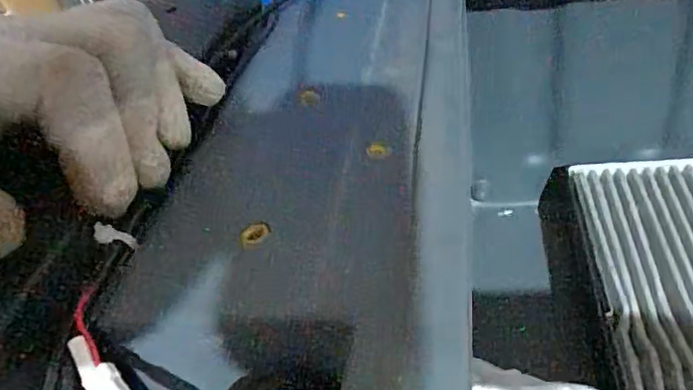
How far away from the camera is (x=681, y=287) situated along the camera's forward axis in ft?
1.026

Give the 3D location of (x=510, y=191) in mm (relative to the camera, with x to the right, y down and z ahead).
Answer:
(135, -4, 442)

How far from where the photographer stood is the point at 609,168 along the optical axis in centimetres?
38.6

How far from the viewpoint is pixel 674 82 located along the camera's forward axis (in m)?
0.364

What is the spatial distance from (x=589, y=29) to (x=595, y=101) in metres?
0.063

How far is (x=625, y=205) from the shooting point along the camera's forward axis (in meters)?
0.364

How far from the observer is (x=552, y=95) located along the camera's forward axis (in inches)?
15.66

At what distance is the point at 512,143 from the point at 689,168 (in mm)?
128

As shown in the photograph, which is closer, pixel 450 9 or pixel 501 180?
pixel 450 9

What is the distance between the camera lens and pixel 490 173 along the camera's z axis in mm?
442

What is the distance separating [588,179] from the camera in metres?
0.389

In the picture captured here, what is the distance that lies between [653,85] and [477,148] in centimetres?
13.7

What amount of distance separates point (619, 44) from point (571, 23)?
3.9 centimetres

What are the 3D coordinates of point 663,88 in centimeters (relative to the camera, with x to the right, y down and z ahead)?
(22.6, -7.5, 36.9)

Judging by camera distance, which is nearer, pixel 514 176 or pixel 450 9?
pixel 450 9

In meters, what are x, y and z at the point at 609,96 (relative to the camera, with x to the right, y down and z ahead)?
(0.193, -0.072, 0.385)

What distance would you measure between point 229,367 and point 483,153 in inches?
12.23

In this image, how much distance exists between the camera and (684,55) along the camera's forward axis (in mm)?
349

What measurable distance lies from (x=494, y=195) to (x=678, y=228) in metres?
0.142

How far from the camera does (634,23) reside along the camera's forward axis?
33.8 centimetres
